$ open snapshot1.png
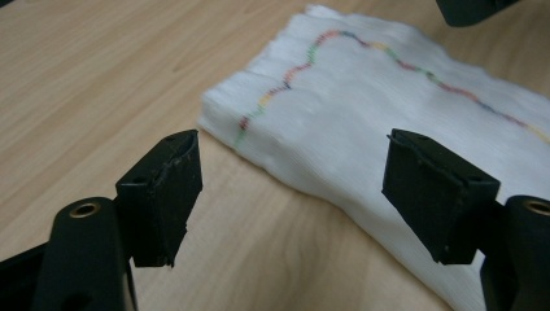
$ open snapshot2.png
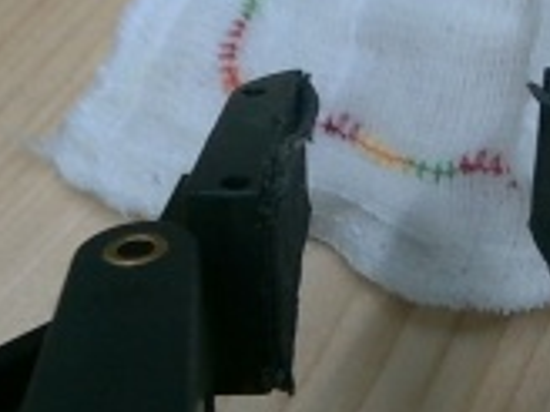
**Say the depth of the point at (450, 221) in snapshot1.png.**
Roughly 0.073 metres.

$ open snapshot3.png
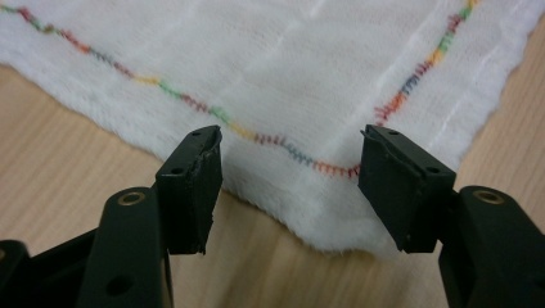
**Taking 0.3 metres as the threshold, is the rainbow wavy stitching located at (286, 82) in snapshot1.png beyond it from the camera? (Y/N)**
N.

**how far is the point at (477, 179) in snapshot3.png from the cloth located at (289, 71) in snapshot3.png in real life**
Roughly 0.089 metres.

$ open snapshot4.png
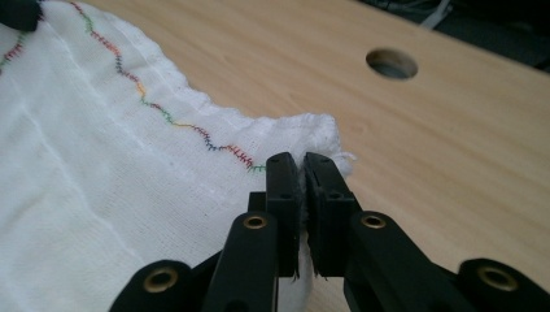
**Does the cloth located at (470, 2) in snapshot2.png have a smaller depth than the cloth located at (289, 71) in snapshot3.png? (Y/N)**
N.

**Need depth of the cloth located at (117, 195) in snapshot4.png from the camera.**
Roughly 0.161 metres.

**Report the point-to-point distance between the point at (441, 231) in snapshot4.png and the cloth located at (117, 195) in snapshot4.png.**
Roughly 0.195 metres.

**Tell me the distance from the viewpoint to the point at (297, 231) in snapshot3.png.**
Roughly 0.104 metres.

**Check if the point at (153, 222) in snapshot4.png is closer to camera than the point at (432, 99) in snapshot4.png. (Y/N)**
Y.

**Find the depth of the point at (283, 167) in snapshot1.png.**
Roughly 0.151 metres.

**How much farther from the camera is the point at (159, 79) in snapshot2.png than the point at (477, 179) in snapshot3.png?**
0.050 metres.

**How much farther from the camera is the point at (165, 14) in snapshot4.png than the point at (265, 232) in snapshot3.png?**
0.198 metres.

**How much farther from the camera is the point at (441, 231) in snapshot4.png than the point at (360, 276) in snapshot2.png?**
0.038 metres.

